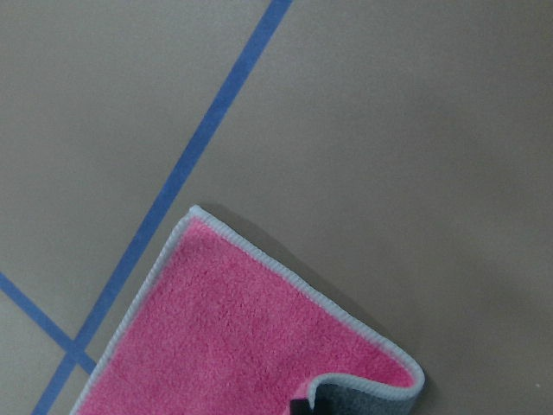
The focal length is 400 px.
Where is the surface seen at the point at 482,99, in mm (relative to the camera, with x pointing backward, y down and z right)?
(-180, -48, 93)

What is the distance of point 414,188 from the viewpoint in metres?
0.192

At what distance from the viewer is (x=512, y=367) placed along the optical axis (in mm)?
184

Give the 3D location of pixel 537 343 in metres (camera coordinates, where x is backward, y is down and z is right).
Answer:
(-0.181, 0.063, 0.119)

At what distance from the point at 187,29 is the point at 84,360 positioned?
213 mm

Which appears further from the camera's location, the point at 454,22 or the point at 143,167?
the point at 143,167

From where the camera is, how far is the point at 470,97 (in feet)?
0.597

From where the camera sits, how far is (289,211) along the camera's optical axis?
210 millimetres

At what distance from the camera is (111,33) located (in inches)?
9.20

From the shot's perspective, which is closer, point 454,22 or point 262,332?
point 454,22

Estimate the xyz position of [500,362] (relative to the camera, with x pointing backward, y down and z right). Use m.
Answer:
(-0.186, 0.073, 0.105)

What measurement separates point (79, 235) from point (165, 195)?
6.7 cm

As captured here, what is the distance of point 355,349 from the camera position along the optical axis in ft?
0.665

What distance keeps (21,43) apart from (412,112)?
244 millimetres

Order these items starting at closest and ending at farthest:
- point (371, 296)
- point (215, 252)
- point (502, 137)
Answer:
point (502, 137) < point (371, 296) < point (215, 252)

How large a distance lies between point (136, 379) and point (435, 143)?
217 millimetres

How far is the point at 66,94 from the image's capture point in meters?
0.246

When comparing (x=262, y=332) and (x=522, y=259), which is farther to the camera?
(x=262, y=332)

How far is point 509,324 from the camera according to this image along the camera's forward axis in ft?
0.602

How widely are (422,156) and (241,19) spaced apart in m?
0.117

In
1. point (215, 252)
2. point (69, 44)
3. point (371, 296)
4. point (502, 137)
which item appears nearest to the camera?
point (502, 137)

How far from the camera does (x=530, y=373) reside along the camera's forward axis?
0.598ft
